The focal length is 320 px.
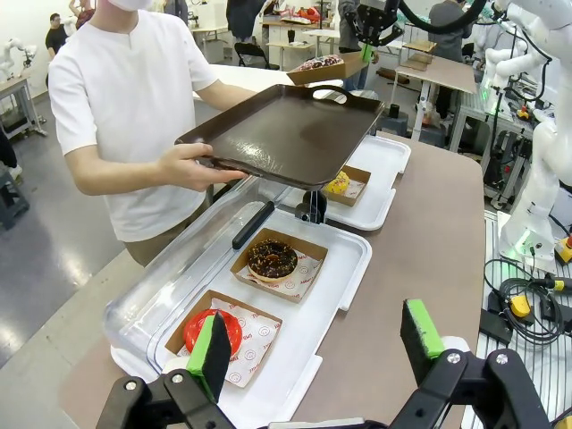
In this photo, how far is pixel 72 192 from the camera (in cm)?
221.6

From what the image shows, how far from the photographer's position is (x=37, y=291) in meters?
1.511

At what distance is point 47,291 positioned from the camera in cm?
151.9

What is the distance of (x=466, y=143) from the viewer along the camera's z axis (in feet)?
7.987

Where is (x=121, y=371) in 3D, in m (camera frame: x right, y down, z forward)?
(-0.262, 0.244, 0.434)

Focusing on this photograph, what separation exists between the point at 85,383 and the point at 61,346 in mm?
1250

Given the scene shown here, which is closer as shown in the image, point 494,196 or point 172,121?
point 172,121

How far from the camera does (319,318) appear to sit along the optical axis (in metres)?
0.524

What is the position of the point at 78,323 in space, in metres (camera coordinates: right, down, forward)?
(-1.084, 0.543, 1.393)

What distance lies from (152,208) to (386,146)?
0.716m

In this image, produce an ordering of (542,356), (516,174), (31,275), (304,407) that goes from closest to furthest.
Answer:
1. (304,407)
2. (542,356)
3. (31,275)
4. (516,174)

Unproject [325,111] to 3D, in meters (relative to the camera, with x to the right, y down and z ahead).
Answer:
(0.086, -0.232, 0.667)

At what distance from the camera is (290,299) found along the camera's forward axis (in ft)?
1.775

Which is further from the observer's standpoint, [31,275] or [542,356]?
[31,275]

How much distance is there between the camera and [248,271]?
1.914 ft

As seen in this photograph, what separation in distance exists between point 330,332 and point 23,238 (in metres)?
2.386

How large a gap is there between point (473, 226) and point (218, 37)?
4.351 meters

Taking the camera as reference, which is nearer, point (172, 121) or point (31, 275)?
point (172, 121)

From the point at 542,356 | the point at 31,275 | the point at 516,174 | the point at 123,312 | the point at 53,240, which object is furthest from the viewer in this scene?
the point at 516,174

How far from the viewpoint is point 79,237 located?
1.866 m

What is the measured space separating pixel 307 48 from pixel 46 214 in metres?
3.065

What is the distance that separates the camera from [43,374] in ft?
3.737

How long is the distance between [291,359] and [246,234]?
21.6cm
